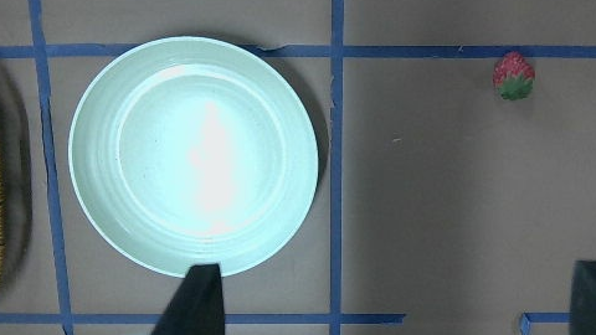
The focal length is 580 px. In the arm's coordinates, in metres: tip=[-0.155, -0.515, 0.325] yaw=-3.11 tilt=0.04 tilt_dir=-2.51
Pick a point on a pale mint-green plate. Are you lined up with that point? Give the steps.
Pale mint-green plate: at (193, 159)
Going straight down, the gripper lands at: (362, 114)
Gap right in the image: about -0.139 m
Gap up in the image: about -0.034 m
Image right, in the arm's axes = (cos(yaw), sin(yaw)) = (cos(-3.11), sin(-3.11)) = (-1.000, -0.032)
Image up, in the arm's axes = (-sin(yaw), cos(yaw)) = (0.032, -1.000)
Move = gap right * image right + gap up * image up = -0.139 * (-1.000, -0.032) + (-0.034) * (0.032, -1.000) = (0.138, 0.038) m
New position = tip + move = (-0.155, -0.515) + (0.138, 0.038) = (-0.017, -0.477) m
Distance to move = sqrt(0.138^2 + 0.038^2) = 0.143 m
Lined up (within 0.02 m)? 0.143 >= 0.02, so no
